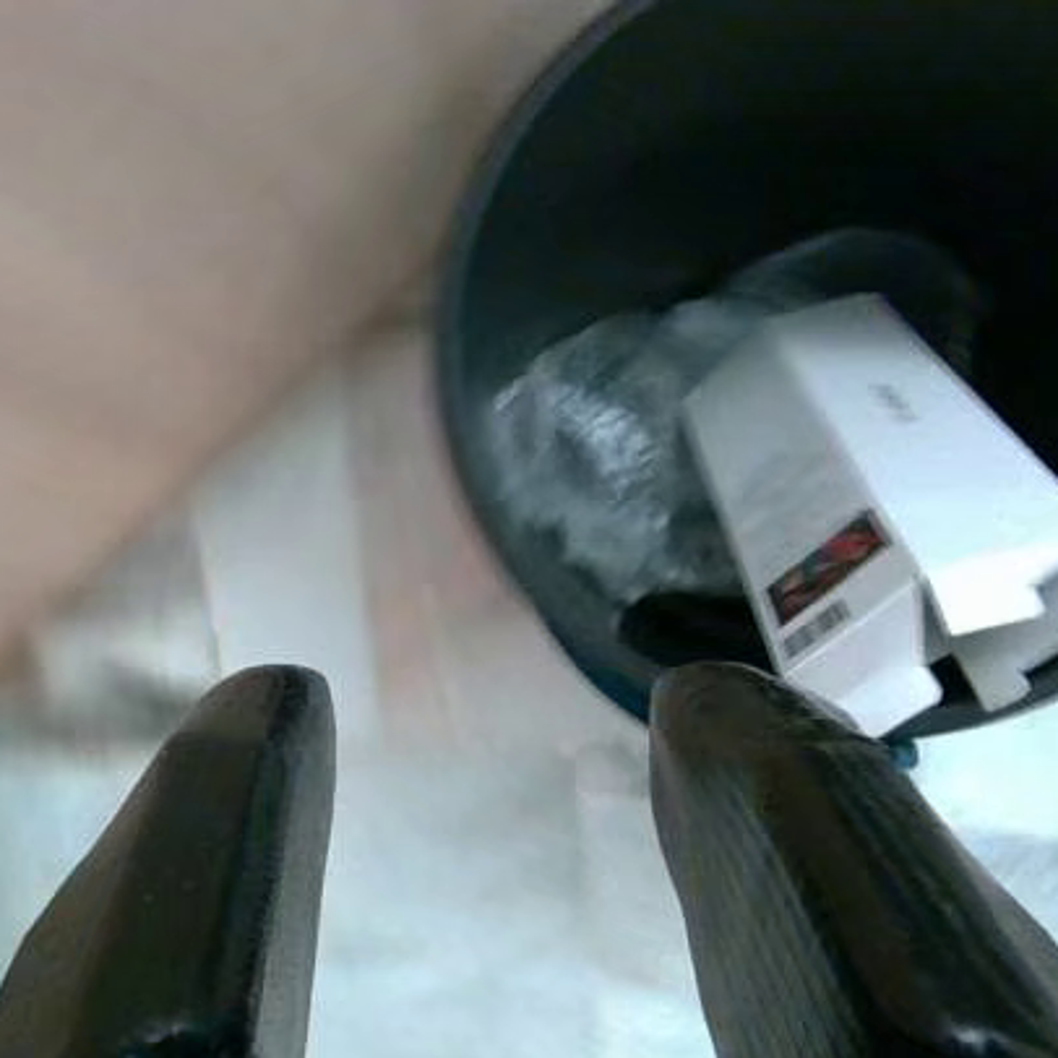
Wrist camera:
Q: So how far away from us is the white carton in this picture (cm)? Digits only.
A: 39.2
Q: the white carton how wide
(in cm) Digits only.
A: 12.3
